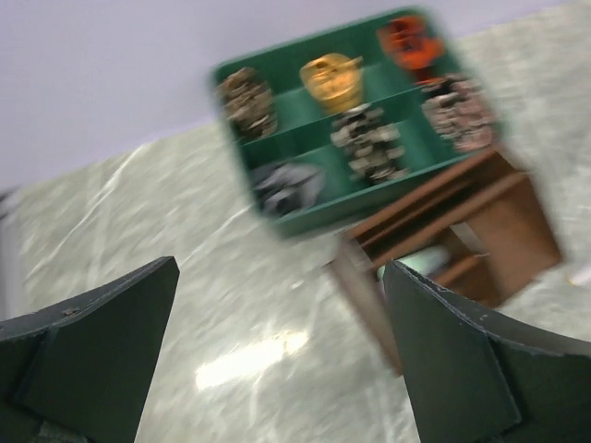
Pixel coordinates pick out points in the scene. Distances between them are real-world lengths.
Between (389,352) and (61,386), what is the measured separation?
352 mm

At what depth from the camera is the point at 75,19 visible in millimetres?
356

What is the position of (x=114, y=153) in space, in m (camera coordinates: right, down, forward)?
(-0.262, -0.102, 0.522)

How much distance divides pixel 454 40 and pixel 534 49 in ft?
0.390

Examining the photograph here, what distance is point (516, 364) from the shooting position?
0.061m

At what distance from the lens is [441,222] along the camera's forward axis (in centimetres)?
32.1

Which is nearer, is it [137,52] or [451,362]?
[451,362]

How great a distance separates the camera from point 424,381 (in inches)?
4.05

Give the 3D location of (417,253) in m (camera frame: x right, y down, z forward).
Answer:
(0.118, 0.028, 0.344)

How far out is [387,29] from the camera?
49.1 cm

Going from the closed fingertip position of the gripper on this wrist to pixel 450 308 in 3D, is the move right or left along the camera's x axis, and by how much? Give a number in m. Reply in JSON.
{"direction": "right", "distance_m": 0.045}

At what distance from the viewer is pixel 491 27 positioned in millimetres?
572

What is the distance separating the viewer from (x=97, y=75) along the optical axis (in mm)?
417

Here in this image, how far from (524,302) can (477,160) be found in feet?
0.642

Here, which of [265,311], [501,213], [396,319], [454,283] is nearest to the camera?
[396,319]

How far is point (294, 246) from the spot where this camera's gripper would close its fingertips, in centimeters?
30.9

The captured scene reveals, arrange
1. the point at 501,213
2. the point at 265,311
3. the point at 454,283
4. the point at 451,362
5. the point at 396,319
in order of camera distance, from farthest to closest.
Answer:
the point at 265,311, the point at 454,283, the point at 501,213, the point at 396,319, the point at 451,362

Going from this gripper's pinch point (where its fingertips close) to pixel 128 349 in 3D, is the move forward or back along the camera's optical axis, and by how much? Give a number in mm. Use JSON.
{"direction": "back", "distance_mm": 42}

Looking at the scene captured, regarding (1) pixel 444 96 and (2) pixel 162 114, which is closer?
(1) pixel 444 96

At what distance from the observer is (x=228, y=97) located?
0.454 metres

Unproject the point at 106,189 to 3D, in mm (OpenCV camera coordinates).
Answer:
(-262, -48, 502)

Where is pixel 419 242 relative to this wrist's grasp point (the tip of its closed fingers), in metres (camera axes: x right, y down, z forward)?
(0.115, -0.002, 0.166)

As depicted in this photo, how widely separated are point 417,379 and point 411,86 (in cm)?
42.3

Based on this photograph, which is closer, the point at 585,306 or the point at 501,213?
the point at 501,213

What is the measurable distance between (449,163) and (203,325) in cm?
33.6

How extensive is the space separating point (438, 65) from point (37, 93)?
49.4 centimetres

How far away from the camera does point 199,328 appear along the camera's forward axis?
0.428m
